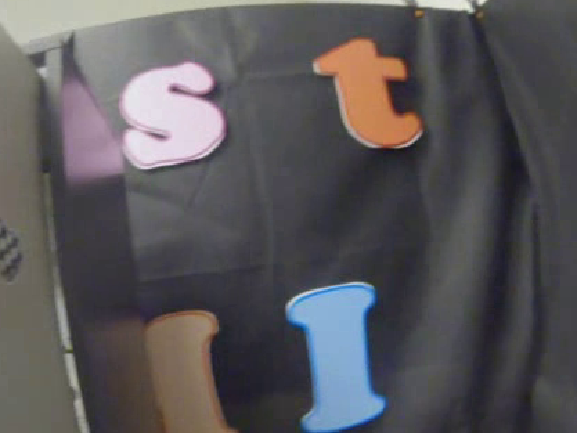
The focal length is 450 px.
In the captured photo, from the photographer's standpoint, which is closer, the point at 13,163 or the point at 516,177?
the point at 13,163

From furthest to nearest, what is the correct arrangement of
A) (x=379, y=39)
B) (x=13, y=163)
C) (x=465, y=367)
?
(x=379, y=39)
(x=465, y=367)
(x=13, y=163)

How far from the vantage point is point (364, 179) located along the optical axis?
74.4 centimetres

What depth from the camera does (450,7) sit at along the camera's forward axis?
857 millimetres

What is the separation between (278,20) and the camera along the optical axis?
79.9cm

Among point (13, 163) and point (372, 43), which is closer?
point (13, 163)

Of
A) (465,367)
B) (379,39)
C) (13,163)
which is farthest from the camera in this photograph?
(379,39)

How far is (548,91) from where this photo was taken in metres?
0.648

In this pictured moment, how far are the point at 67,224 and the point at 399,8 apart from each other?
0.812 meters

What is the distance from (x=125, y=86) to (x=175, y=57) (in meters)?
0.110

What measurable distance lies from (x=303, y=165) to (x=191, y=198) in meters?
0.193

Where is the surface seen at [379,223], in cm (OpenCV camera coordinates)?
(14.9, 0.9, 73.2)

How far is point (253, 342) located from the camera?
69.7 centimetres

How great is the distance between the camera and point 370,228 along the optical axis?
730mm

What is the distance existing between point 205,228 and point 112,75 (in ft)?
1.263

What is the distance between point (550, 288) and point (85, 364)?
71.6 cm

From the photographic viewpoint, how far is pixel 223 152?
74.7cm

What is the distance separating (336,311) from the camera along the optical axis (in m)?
0.705

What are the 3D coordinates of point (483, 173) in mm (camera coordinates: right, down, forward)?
(331, -94, 722)

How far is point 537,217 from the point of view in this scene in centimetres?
71.0

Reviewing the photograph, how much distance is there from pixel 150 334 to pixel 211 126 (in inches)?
16.18

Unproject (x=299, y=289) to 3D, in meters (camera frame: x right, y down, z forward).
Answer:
(0.019, 0.132, 0.710)
